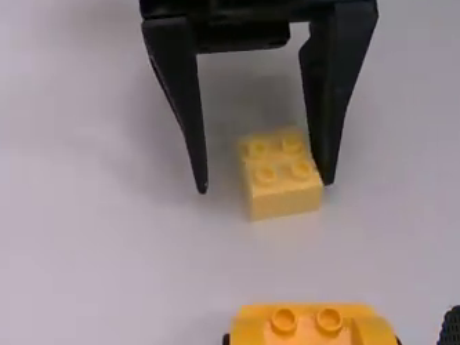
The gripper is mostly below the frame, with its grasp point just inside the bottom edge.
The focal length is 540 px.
gripper advance to level with the yellow lego block near (282,180):
13.9 centimetres
the yellow lego block near (282,180) lateral displacement relative to the gripper:
right 4.7 centimetres
